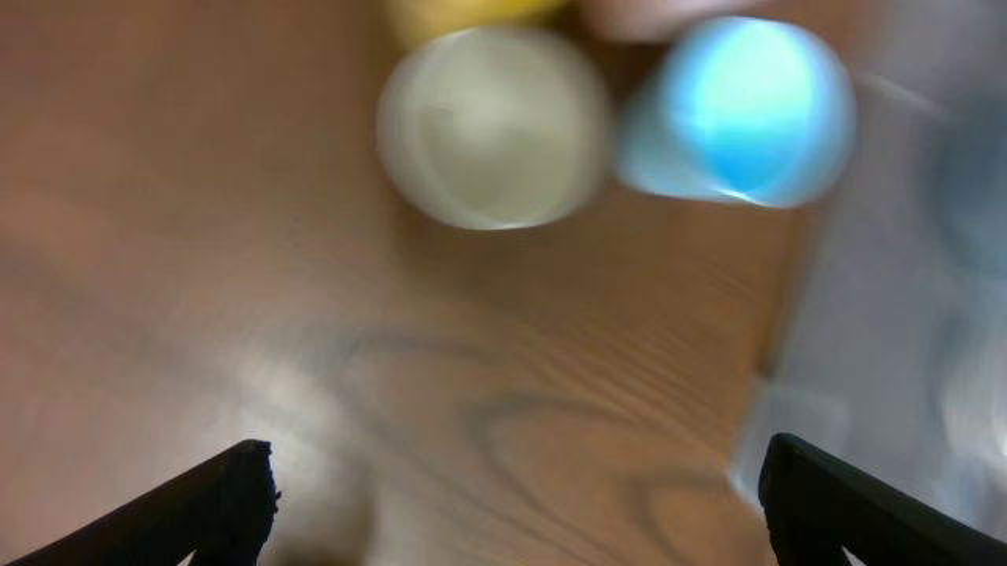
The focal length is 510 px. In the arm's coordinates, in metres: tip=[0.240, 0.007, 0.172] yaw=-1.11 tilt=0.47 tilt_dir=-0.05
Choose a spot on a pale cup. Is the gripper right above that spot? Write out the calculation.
Pale cup: pixel (491, 128)
Going straight down, the gripper lands at: (422, 329)
Gap right in the image: about 0.036 m
Gap up in the image: about 0.108 m
Image right, in the arm's axes = (cos(yaw), sin(yaw)) = (cos(-1.11), sin(-1.11)) = (0.445, -0.896)
Image up, in the arm's axes = (-sin(yaw), cos(yaw)) = (0.896, 0.445)
Move = gap right * image right + gap up * image up = 0.036 * (0.445, -0.896) + 0.108 * (0.896, 0.445) = (0.113, 0.016) m
New position = tip + move = (0.240, 0.007) + (0.113, 0.016) = (0.353, 0.023) m
Distance to move = sqrt(0.113^2 + 0.016^2) = 0.114 m
Lined up (within 0.02 m)? 0.114 >= 0.02, so no
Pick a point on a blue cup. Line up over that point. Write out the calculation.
Blue cup: pixel (737, 109)
Going straight down, the gripper lands at: (422, 329)
Gap right in the image: about 0.128 m
Gap up in the image: about 0.104 m
Image right, in the arm's axes = (cos(yaw), sin(yaw)) = (cos(-1.11), sin(-1.11)) = (0.445, -0.896)
Image up, in the arm's axes = (-sin(yaw), cos(yaw)) = (0.896, 0.445)
Move = gap right * image right + gap up * image up = 0.128 * (0.445, -0.896) + 0.104 * (0.896, 0.445) = (0.150, -0.068) m
New position = tip + move = (0.240, 0.007) + (0.150, -0.068) = (0.390, -0.061) m
Distance to move = sqrt(0.150^2 + (-0.068)^2) = 0.165 m
Lined up before moving (within 0.02 m)? 0.165 >= 0.02, so no
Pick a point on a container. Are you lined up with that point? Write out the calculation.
Container: pixel (922, 315)
Going straight down, the gripper lands at: (422, 329)
Gap right in the image: about 0.341 m
Gap up in the image: about 0.001 m
Image right, in the arm's axes = (cos(yaw), sin(yaw)) = (cos(-1.11), sin(-1.11)) = (0.445, -0.896)
Image up, in the arm's axes = (-sin(yaw), cos(yaw)) = (0.896, 0.445)
Move = gap right * image right + gap up * image up = 0.341 * (0.445, -0.896) + 0.001 * (0.896, 0.445) = (0.153, -0.305) m
New position = tip + move = (0.240, 0.007) + (0.153, -0.305) = (0.393, -0.298) m
Distance to move = sqrt(0.153^2 + (-0.305)^2) = 0.341 m
Lined up (within 0.02 m)? 0.341 >= 0.02, so no
